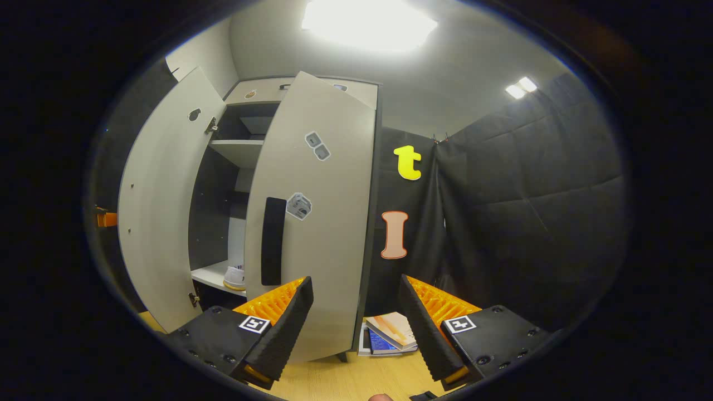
**Question:** I need to know: is the grey shoe cabinet at (357,91) over 30 centimetres from the camera? Reply YES or NO.
**Answer:** YES

**Question:** Which is the closer of the two, the surface at (386,135) or the white shoe at (234,277)?
**Answer:** white shoe at (234,277)

**Question:** What distance separates the surface at (293,190) from the camera? Give it in cm. A rough figure will do.
**Answer:** 30

**Question:** Which of the surface at (443,217) and the surface at (471,210) is at the greater distance from the camera?
**Answer:** surface at (443,217)

**Question:** Does the surface at (398,120) or the surface at (392,272) sit farther from the camera?
**Answer:** surface at (398,120)

